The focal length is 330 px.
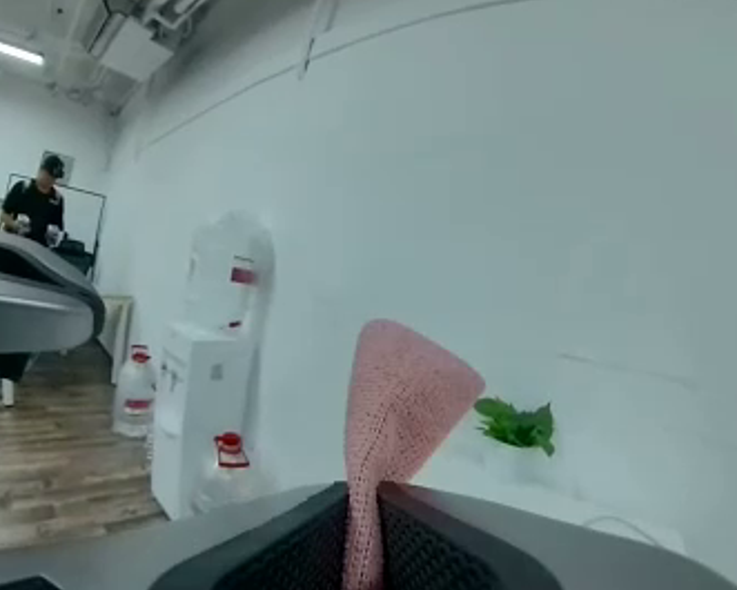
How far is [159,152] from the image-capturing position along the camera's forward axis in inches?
102.46

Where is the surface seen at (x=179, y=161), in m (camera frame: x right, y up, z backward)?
(-1.404, 1.007, -2.265)

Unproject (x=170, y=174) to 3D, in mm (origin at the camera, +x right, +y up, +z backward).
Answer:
(-1514, 936, -2331)

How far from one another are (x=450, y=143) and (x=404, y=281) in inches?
18.16

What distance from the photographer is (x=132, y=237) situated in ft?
8.87

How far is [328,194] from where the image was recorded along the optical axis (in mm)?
1277

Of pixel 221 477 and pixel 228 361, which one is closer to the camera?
pixel 221 477

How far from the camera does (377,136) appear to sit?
46.42 inches

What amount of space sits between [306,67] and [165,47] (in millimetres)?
2020

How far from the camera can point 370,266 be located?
1.11m

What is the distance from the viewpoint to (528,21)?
897 millimetres

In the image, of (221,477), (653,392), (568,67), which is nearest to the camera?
(653,392)

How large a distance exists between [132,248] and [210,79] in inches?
61.75

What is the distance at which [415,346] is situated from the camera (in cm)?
12.9

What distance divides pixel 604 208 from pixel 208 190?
1.97 m

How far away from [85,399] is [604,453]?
3.04 metres

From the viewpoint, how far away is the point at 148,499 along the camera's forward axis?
1307mm

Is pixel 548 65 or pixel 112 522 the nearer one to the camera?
pixel 548 65

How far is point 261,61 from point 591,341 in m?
2.23

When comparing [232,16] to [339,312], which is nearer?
[339,312]

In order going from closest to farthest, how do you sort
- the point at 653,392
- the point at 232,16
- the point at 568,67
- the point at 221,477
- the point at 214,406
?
the point at 653,392
the point at 568,67
the point at 221,477
the point at 214,406
the point at 232,16

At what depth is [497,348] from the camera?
2.745 feet

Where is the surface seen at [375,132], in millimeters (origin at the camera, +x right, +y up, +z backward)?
(23, 600, -1186)
